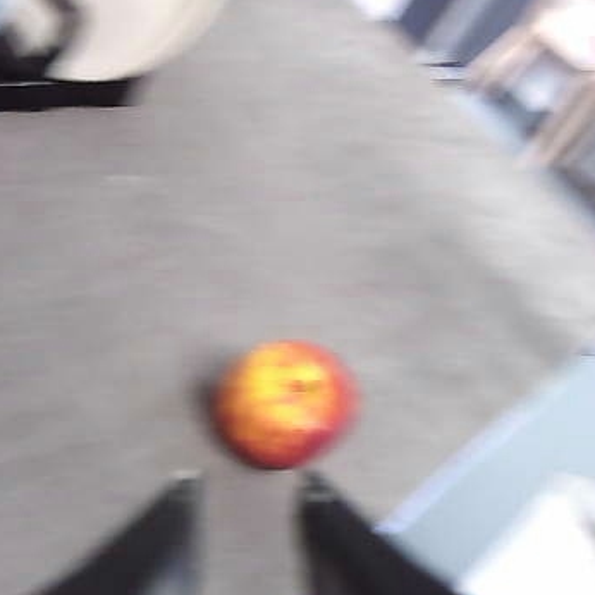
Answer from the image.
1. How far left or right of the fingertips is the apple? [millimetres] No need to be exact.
right 18 millimetres
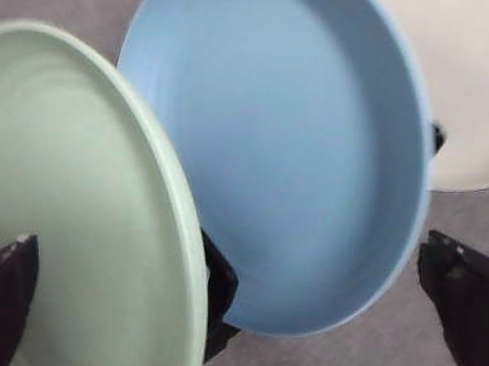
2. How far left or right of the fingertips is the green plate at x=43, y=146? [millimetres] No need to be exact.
left 85 millimetres
